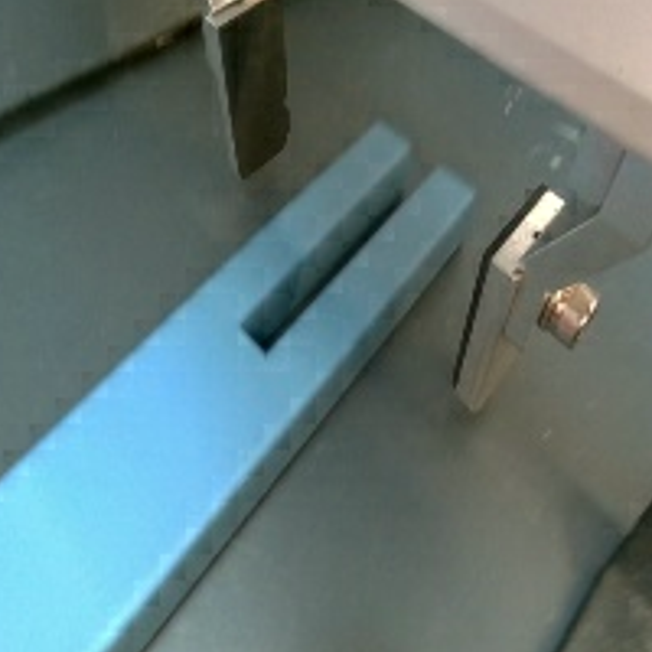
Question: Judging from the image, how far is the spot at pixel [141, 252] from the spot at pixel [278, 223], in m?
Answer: 0.047 m

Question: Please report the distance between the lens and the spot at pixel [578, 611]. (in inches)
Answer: 4.5 in

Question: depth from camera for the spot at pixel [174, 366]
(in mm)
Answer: 124 mm

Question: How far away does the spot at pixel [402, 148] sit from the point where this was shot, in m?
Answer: 0.164 m

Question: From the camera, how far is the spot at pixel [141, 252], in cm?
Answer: 16.2 cm

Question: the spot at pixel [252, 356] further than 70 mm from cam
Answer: yes

